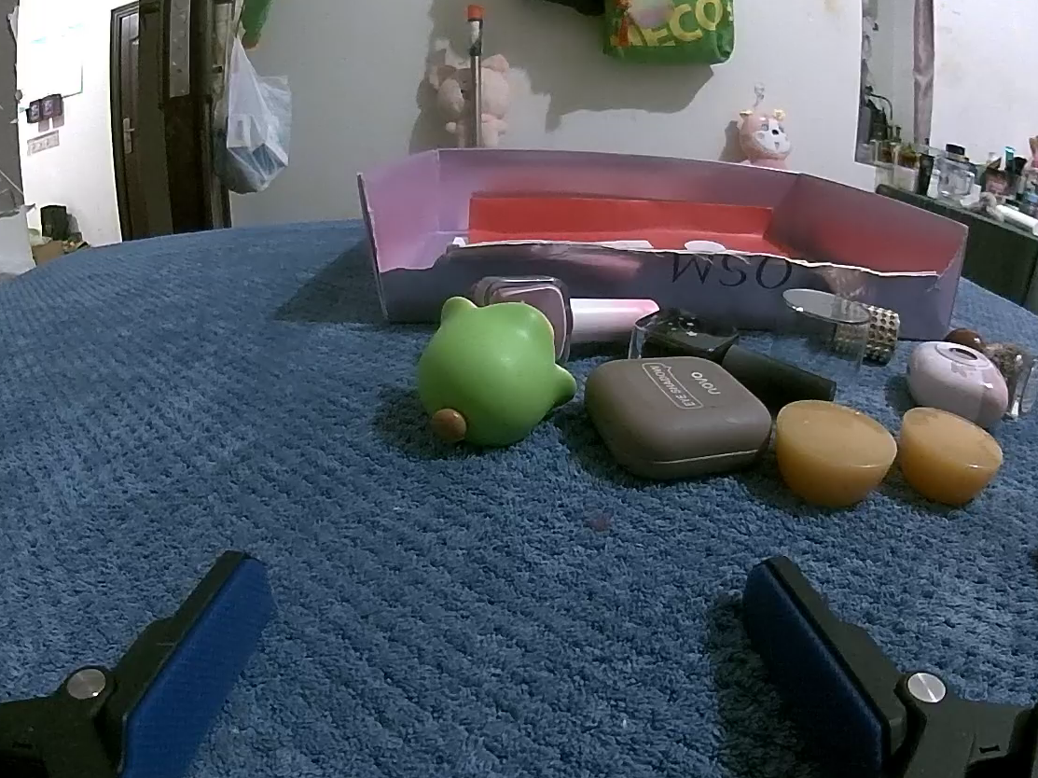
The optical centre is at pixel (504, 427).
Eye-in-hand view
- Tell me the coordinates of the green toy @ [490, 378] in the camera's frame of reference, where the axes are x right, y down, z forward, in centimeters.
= (-0.3, -0.5, 15.5)
